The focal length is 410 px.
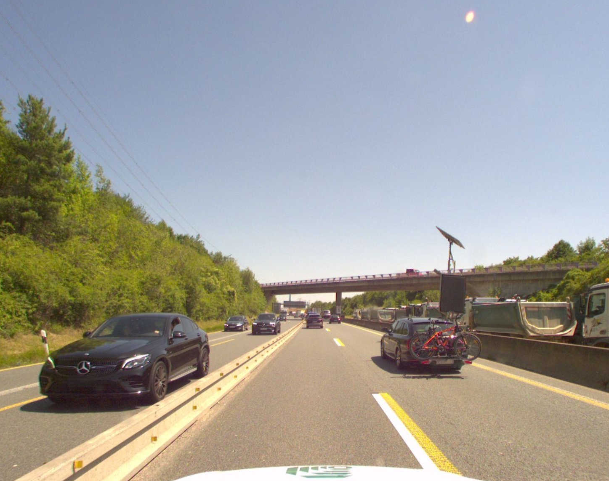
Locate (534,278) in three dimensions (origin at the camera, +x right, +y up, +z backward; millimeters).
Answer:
(35278, -5854, -61644)

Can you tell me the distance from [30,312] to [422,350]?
17.7 m

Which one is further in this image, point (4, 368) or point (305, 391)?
point (4, 368)

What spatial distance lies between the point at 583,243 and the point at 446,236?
63.0m

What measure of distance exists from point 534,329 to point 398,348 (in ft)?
34.8

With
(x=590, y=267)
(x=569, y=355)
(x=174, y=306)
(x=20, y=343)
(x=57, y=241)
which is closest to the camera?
(x=569, y=355)

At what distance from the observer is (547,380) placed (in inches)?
342

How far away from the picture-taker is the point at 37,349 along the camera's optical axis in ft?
45.6

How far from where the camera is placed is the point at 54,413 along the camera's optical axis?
613 centimetres

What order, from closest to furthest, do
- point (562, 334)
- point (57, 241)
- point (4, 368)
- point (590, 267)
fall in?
point (4, 368) → point (562, 334) → point (57, 241) → point (590, 267)

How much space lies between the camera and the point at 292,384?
8.53m

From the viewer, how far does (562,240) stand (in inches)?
3017

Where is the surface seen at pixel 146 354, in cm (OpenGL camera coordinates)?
(-291, -208, -735)

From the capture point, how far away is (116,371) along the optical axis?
729cm

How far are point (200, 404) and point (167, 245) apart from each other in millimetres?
45973

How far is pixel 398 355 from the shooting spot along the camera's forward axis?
1095 centimetres

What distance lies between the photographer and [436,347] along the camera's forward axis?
9510 millimetres

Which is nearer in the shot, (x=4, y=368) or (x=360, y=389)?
(x=360, y=389)

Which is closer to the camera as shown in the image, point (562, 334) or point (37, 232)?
point (562, 334)

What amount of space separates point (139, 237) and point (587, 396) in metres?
37.0

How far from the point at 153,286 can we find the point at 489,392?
29.5m

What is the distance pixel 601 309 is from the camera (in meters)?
13.5

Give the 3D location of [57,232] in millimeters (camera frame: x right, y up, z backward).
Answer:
(-15854, 363, -27057)
